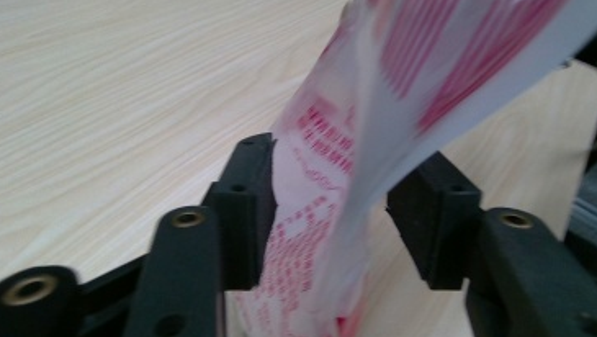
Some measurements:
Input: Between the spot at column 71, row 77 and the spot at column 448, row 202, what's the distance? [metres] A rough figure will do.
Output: About 0.31 metres, straight-line.
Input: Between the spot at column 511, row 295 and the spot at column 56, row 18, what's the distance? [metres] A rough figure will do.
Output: About 0.42 metres, straight-line.
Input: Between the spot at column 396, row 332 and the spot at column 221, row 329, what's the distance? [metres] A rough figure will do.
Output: About 0.15 metres, straight-line.
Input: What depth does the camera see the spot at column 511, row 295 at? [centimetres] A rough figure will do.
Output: Depth: 6 centimetres.
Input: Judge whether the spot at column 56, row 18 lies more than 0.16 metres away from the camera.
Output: yes
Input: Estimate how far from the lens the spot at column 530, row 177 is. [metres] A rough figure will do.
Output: It's 0.27 metres away.
